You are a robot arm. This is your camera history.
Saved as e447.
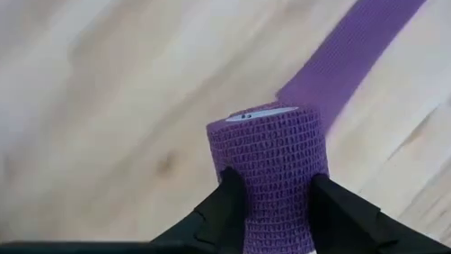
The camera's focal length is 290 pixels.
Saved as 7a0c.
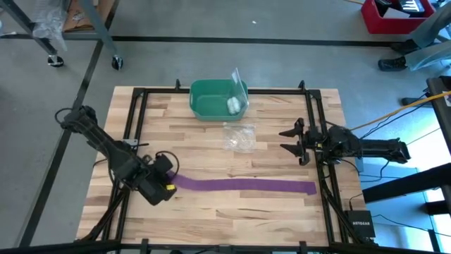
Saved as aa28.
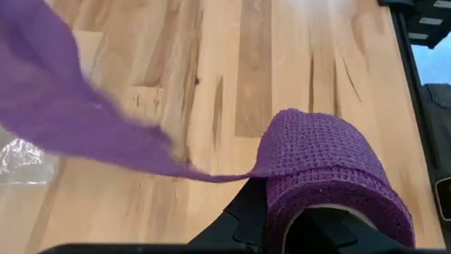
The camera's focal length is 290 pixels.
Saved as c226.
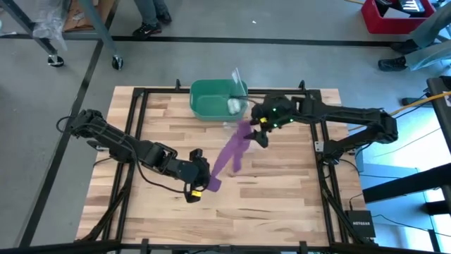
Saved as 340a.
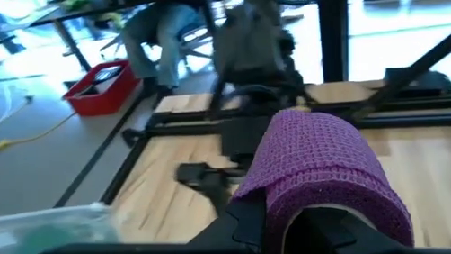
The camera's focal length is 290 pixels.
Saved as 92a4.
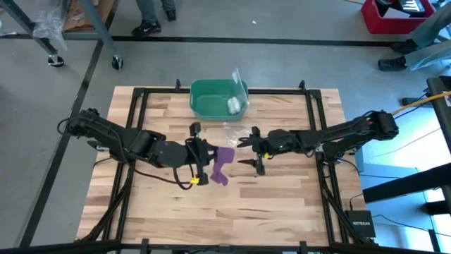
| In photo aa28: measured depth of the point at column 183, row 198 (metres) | 0.318 |
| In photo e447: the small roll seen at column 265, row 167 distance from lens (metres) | 0.098 |
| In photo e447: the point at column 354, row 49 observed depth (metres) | 0.288 |
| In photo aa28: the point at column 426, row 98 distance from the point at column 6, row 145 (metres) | 0.547 |
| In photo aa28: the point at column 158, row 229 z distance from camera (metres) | 0.301 |
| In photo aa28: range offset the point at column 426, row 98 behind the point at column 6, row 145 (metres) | 0.072 |
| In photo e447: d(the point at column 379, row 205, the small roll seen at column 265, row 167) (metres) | 0.234 |
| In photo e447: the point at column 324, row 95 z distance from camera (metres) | 0.283 |
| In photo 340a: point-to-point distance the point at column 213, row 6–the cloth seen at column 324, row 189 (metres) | 2.363 |
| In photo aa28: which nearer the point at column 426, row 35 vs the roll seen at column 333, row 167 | roll seen at column 333, row 167 |
